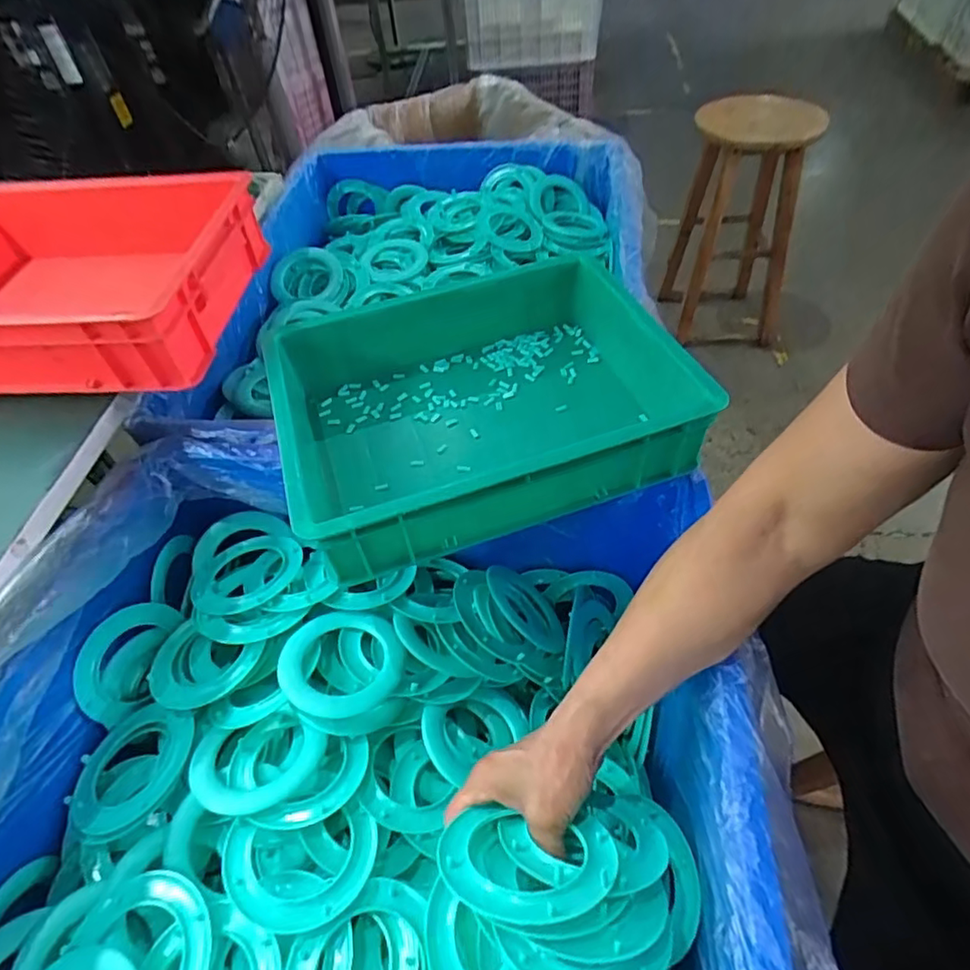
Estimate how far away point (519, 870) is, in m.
0.355
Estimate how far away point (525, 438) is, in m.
0.505
